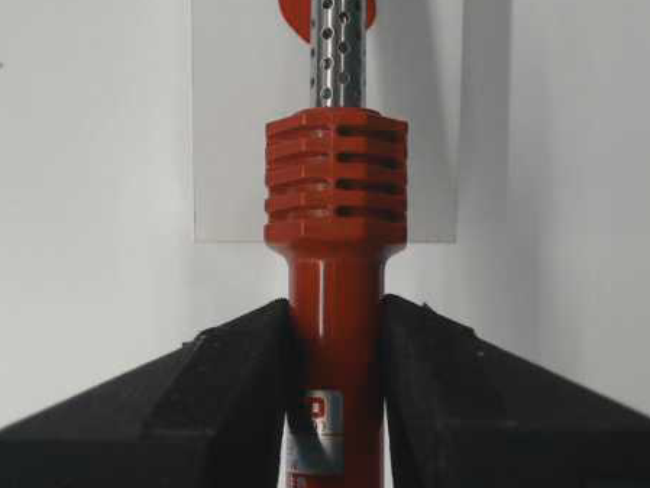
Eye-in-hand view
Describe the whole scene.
Two black gripper fingers reach in from the bottom corners and sit on either side of the red handle of what looks like a soldering iron. The handle has a ribbed, slotted collar, and a shiny metal tube with holes in it extends up out of view. Behind it is a pale surface with a lighter rectangular sheet or panel and part of a rounded red shape at the top.
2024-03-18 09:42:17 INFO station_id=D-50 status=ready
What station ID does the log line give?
D-50
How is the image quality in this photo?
The photo is a little dim and soft, but the main shapes are easy to make out.
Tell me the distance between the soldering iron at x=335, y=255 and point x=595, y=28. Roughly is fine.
about 104 millimetres
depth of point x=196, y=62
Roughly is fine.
about 197 millimetres
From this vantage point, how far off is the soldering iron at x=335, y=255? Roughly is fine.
about 152 millimetres
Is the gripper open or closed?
Closed around a red handle
